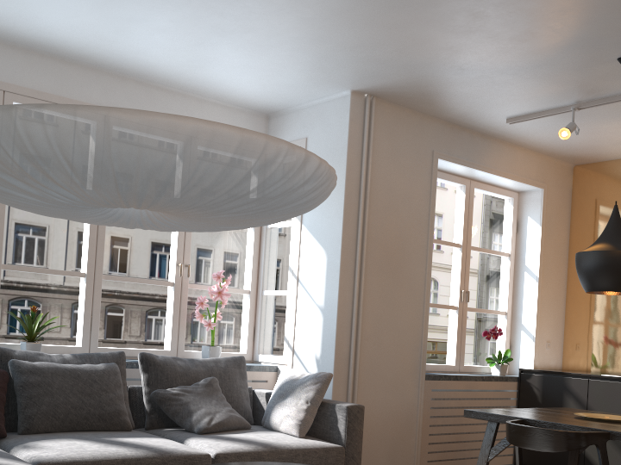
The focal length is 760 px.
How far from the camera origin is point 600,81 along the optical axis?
5.08 m

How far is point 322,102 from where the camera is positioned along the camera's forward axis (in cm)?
573

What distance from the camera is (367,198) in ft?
18.1

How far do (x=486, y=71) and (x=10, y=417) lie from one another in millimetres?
3531

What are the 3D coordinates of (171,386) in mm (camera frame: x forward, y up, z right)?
(4678, -961, -873)

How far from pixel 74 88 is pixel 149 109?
0.56 metres

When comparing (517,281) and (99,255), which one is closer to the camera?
(99,255)

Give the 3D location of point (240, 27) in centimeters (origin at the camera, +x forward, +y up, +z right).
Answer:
(451, 116, -41)

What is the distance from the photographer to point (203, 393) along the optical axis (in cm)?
468

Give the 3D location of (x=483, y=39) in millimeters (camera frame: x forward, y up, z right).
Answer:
(4502, 1080, 970)

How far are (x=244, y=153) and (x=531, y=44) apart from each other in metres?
2.81

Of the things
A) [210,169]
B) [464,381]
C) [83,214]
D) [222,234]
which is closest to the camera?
[210,169]

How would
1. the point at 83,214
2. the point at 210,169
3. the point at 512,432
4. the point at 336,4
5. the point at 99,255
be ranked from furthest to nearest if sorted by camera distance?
1. the point at 99,255
2. the point at 336,4
3. the point at 512,432
4. the point at 83,214
5. the point at 210,169

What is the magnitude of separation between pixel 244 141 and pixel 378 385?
3603 millimetres

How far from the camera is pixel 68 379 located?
4.16 metres

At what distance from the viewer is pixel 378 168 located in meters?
5.64

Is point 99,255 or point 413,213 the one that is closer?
point 99,255

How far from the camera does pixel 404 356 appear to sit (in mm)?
5708

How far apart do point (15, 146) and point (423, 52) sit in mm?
3067

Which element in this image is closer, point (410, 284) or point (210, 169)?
point (210, 169)

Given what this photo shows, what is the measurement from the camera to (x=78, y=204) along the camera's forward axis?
256 centimetres

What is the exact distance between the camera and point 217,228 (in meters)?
2.97

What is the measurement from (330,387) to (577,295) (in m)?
2.97
